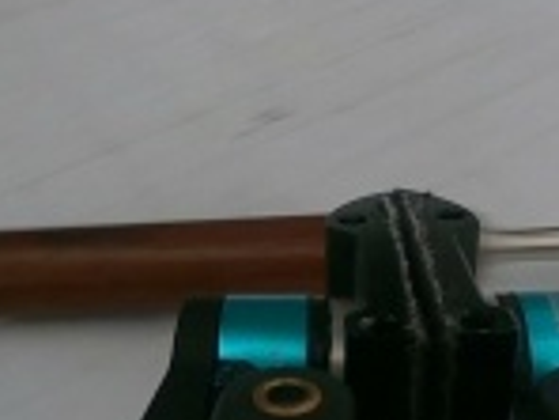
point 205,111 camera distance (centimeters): 26.7
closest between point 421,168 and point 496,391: point 496,391
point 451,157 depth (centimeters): 25.0
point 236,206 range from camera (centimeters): 23.8
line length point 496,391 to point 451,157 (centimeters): 17.8
